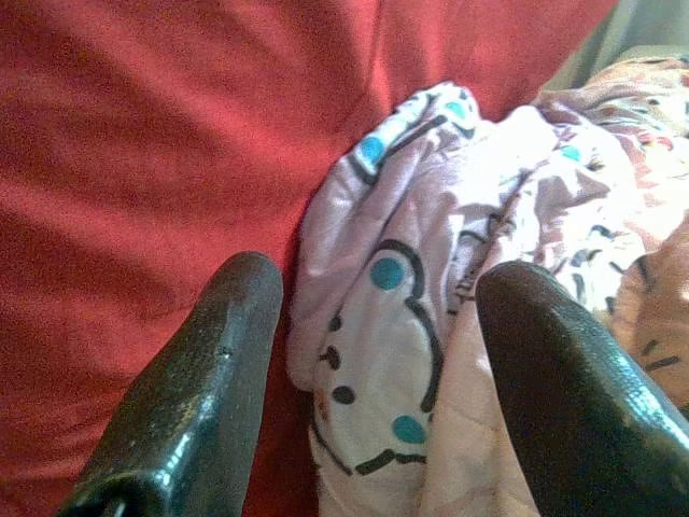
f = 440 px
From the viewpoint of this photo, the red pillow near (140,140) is 0.173 m away.
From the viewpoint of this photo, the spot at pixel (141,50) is 0.150 m away.
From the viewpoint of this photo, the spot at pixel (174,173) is 0.198 m away.
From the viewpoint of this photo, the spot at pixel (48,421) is 0.236 m away.
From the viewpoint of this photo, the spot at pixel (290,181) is 0.291 m away.
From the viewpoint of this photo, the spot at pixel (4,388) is 0.206 m away.
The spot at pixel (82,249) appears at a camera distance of 0.184 m.
